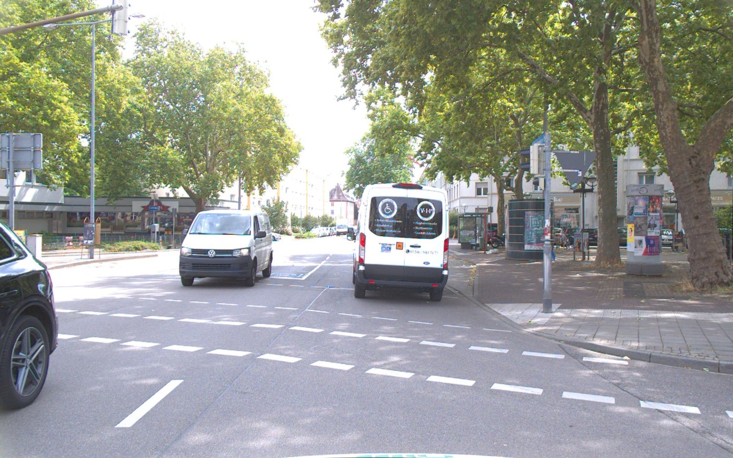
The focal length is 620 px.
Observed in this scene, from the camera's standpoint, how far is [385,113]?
134 ft

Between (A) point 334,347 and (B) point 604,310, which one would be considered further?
(B) point 604,310

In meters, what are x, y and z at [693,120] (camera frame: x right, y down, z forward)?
(13.69, -4.27, 26.31)

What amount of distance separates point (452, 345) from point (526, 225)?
21137 millimetres

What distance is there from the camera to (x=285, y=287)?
52.0 feet

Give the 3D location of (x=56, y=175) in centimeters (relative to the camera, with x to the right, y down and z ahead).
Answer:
(-1987, -299, 3878)

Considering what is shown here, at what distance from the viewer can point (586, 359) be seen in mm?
7733

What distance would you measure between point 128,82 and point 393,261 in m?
30.9

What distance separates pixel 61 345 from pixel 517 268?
19586mm

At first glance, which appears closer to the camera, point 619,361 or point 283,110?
point 619,361

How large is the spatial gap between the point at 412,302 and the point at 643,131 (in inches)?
466

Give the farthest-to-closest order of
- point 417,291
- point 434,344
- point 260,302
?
point 417,291
point 260,302
point 434,344

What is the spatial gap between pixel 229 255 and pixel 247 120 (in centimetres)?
3870

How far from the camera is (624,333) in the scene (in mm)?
9210

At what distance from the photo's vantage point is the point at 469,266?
27678 millimetres

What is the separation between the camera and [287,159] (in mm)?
55363

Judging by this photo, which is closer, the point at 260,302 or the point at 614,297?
the point at 260,302

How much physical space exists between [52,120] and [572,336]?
28141 millimetres

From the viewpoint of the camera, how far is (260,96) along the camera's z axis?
170ft

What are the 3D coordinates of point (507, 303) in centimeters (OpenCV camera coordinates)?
(297, 165, 1350)

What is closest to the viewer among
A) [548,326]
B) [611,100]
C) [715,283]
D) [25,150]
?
[548,326]

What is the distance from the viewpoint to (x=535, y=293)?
49.5ft

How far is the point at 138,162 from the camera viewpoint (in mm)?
48578
